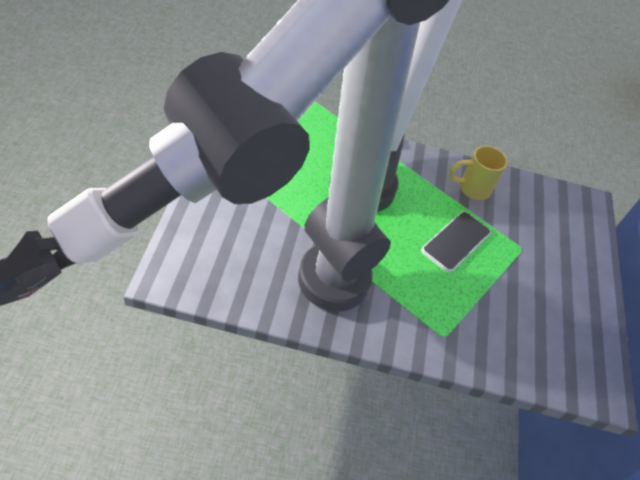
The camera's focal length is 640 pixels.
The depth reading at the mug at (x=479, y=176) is 1.2 meters.
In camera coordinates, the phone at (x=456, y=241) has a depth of 1.2 meters.
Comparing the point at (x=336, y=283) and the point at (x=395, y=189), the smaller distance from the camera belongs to the point at (x=336, y=283).
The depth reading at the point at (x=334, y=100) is 2.4 meters.
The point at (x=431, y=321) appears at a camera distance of 1.1 meters.
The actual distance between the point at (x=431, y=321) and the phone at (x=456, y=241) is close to 0.2 meters.
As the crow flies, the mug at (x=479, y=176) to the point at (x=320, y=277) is 0.4 meters.
